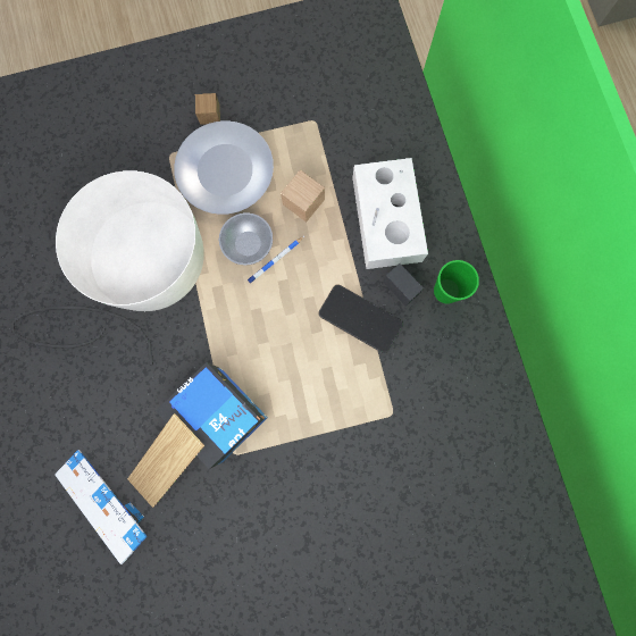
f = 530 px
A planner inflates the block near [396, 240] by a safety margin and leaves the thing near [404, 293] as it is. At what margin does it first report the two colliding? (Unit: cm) about 0.9 cm
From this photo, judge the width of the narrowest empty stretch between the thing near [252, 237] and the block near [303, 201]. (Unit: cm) about 4.9 cm
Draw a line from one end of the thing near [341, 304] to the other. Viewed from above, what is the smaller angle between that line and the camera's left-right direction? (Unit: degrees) about 30°
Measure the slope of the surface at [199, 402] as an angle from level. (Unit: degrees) about 0°
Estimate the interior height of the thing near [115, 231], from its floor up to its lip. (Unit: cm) about 10.8 cm
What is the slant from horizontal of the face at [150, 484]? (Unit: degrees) about 41°
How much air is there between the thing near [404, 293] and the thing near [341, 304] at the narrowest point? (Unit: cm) about 2.6 cm
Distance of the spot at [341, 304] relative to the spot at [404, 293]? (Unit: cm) about 11.5 cm
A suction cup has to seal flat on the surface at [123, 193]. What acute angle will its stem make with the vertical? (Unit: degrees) about 84°
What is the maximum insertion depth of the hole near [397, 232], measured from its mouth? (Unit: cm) about 3.6 cm
